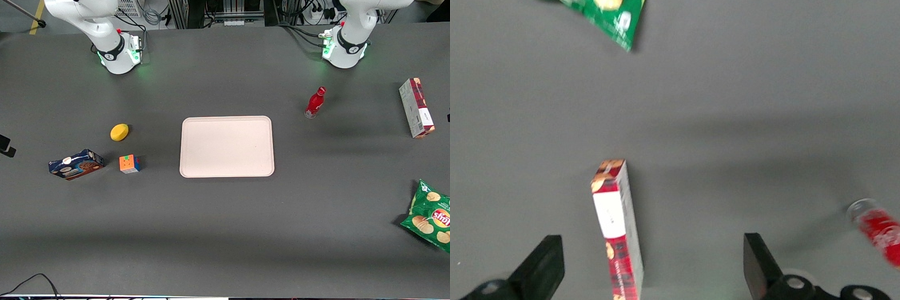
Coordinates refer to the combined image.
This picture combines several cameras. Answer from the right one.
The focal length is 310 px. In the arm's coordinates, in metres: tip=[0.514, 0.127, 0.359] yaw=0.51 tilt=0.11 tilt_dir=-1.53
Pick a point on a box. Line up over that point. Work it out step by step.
Box: pixel (616, 236)
Spot straight below the gripper: (676, 110)
Gap right in the image ~ -0.090 m
Gap up in the image ~ -0.185 m
Image right, in the arm's axes = (cos(yaw), sin(yaw)) = (cos(0.51), sin(0.51)) = (0.873, 0.488)
Image up, in the arm's axes = (-sin(yaw), cos(yaw)) = (-0.488, 0.873)
Move = gap right * image right + gap up * image up = -0.090 * (0.873, 0.488) + (-0.185) * (-0.488, 0.873) = (0.012, -0.205) m
Target = tip + move = (0.514, 0.127) + (0.012, -0.205) = (0.526, -0.078) m
Length of the move = sqrt(0.012**2 + (-0.205)**2) = 0.205 m
Lined up already (within 0.02 m)? 0.205 >= 0.02, so no
